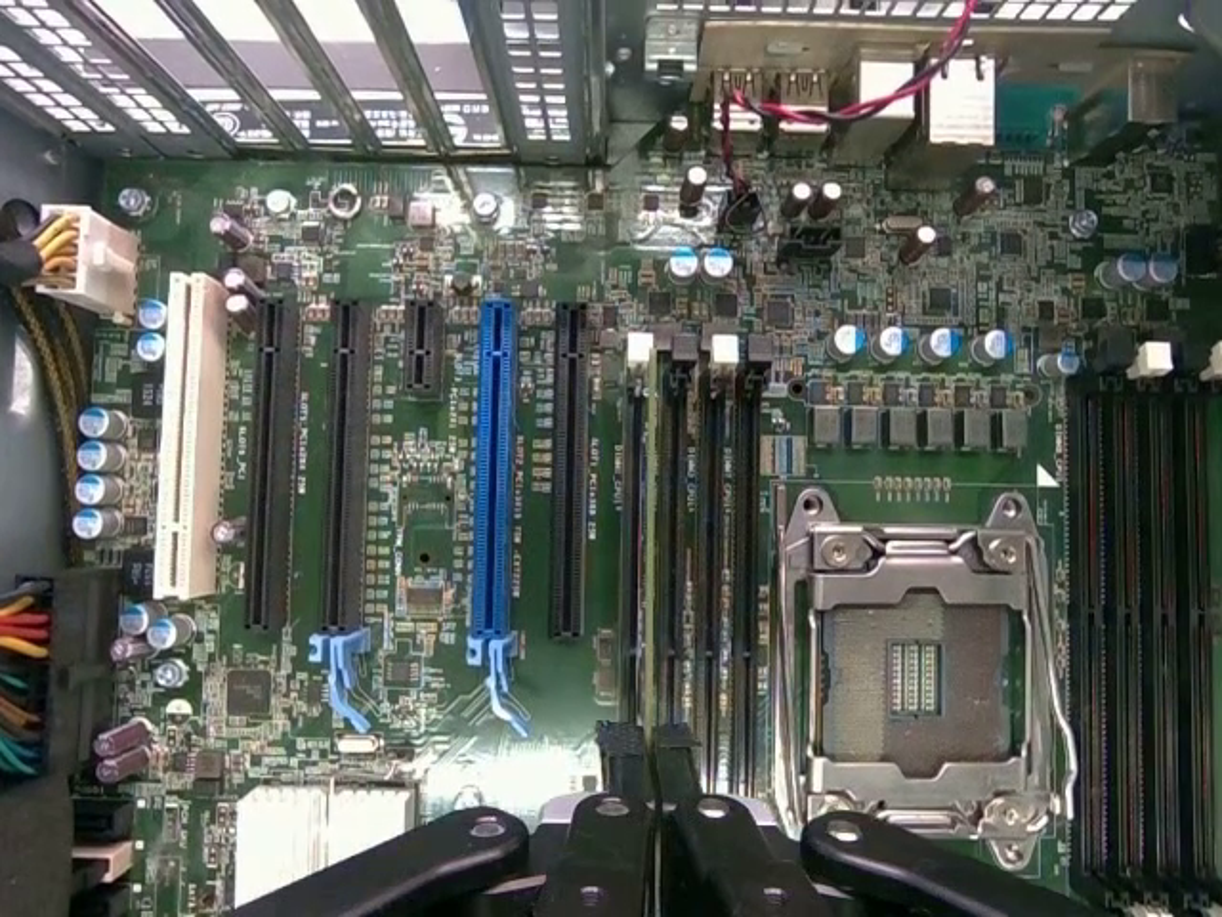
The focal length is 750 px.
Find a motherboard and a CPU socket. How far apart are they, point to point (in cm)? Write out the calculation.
Motherboard: pixel (569, 449), depth ≈ 20.9 cm
CPU socket: pixel (919, 707), depth ≈ 20.5 cm
Offset across the image ≈ 11.9 cm
Depth offset = 20.9 - 20.5 = 0.4 cm
Distance = √(offset across the image² + depth offset²) = √(11.9² + 0.4²) = 11.9 cm
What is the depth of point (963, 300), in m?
0.214
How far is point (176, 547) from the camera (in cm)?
19.6
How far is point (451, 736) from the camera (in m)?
0.206
